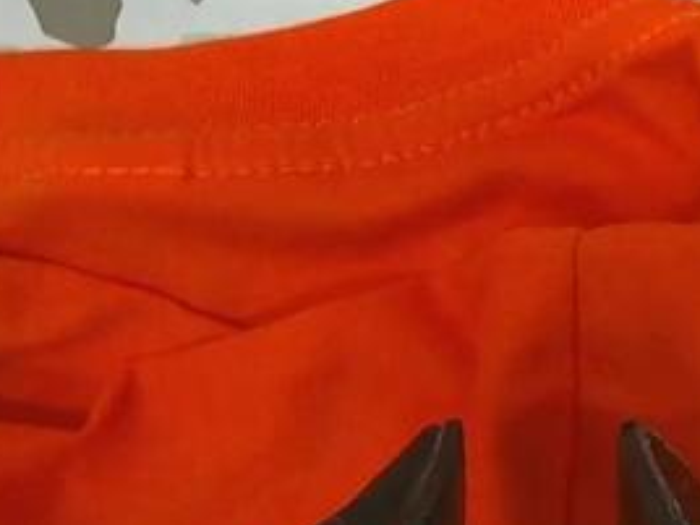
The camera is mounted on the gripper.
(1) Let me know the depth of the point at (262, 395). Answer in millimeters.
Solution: roughly 193 millimeters
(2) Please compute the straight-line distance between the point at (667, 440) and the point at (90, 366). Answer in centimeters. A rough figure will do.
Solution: roughly 11 centimeters
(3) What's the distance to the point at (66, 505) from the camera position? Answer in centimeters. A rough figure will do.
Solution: roughly 20 centimeters
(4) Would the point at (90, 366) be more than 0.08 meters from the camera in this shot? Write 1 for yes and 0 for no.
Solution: 1
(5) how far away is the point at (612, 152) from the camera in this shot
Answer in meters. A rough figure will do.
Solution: roughly 0.17 meters
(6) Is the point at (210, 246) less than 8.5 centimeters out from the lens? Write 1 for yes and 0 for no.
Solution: 0
